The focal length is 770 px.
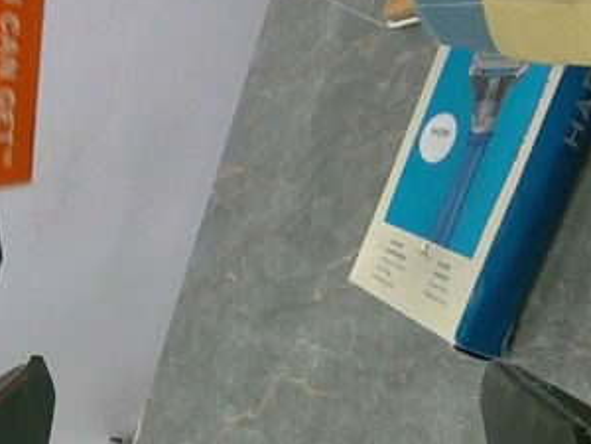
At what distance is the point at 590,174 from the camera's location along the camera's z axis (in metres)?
0.370

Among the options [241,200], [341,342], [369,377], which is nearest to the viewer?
[369,377]

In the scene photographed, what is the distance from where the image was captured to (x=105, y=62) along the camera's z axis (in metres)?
0.849

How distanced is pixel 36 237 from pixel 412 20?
1.624 ft

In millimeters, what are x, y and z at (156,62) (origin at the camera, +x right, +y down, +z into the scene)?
(-156, -177, 870)

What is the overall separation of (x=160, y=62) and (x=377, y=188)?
42.5 cm

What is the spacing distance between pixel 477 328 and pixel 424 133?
0.425 feet

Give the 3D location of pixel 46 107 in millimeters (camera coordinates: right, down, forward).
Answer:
(-268, -122, 830)

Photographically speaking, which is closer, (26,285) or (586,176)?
(586,176)

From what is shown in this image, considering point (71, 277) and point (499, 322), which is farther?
point (71, 277)

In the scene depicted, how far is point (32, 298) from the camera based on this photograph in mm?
848

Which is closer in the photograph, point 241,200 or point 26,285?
point 241,200

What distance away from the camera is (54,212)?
0.845 metres

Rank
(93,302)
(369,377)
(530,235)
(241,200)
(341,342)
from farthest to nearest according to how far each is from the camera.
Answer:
1. (93,302)
2. (241,200)
3. (341,342)
4. (369,377)
5. (530,235)

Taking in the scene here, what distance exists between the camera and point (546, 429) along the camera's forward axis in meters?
0.116

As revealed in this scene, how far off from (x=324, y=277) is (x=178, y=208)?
0.371m

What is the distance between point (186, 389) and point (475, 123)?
1.454ft

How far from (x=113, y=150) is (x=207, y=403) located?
326 millimetres

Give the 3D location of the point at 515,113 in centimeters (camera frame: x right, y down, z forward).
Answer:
(10.7, -5.2, 38.2)

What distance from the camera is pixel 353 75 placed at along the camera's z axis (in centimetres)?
61.7

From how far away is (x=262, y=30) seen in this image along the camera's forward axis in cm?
82.9

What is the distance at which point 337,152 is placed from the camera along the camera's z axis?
1.979ft

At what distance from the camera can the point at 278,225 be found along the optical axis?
2.155 ft
